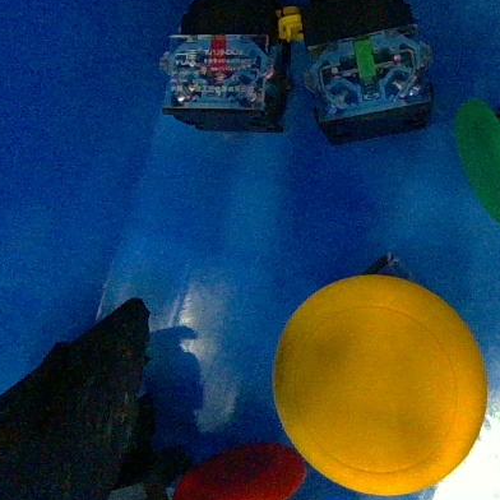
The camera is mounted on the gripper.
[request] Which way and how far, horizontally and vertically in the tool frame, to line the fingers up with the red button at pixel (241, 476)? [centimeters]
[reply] 2.7 to the left, 6.7 down
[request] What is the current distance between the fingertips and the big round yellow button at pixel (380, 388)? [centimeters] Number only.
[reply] 1.8
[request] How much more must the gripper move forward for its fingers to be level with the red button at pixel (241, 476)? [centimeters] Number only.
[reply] 0.6
